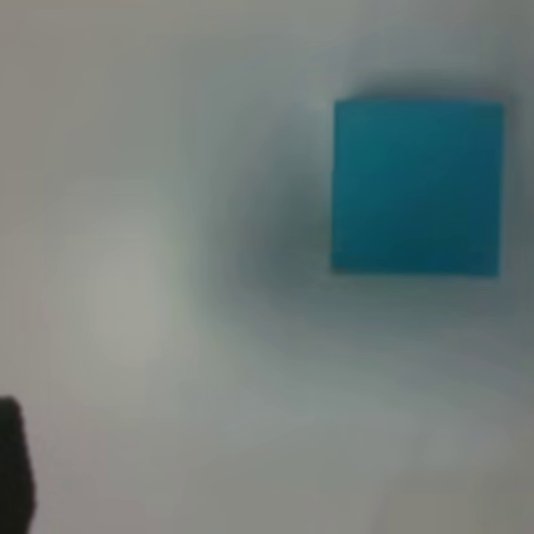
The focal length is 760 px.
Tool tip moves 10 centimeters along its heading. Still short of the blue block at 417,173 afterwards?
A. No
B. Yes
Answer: A.
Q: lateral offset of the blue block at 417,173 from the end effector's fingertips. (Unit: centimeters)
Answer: Right by 2.0 centimeters
